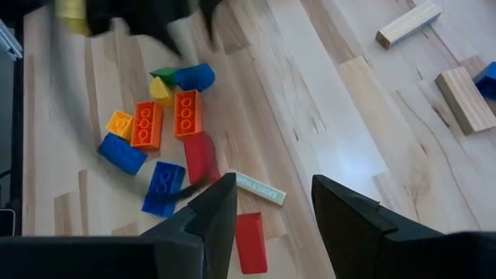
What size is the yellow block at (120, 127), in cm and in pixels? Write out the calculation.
Real size ≈ 3.3 cm
Opposite edges: (117, 135), (127, 113)
Size in the image = √((127 − 117)² + (135 − 113)²) = 24 px
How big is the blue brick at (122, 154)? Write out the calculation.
Real size ≈ 6.4 cm
Opposite edges: (102, 142), (140, 166)
Size in the image = √((140 − 102)² + (166 − 142)²) = 45 px
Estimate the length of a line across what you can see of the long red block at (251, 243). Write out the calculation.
Real size ≈ 2.9 cm
Opposite edges: (237, 245), (263, 242)
Size in the image = √((263 − 237)² + (245 − 242)²) = 26 px
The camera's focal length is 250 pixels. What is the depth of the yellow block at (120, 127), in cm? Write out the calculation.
Depth = focal length × real size ÷ size in the image = 250 × 3.3 ÷ 24 = 34.4 cm
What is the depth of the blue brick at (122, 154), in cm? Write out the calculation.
Depth = focal length × real size ÷ size in the image = 250 × 6.4 ÷ 45 = 35.6 cm
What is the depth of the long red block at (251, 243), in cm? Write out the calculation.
Depth = focal length × real size ÷ size in the image = 250 × 2.9 ÷ 26 = 27.9 cm
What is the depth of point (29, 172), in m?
0.386
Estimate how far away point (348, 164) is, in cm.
29.2
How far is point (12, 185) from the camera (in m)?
0.384
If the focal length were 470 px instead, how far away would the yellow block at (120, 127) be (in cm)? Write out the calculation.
Depth = focal length × real size ÷ size in the image = 470 × 3.3 ÷ 24 = 64.6 cm
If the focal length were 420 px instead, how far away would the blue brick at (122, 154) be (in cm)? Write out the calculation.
Depth = focal length × real size ÷ size in the image = 420 × 6.4 ÷ 45 = 59.7 cm
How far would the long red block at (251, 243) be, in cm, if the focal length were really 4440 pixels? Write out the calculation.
Depth = focal length × real size ÷ size in the image = 4440 × 2.9 ÷ 26 = 495.2 cm
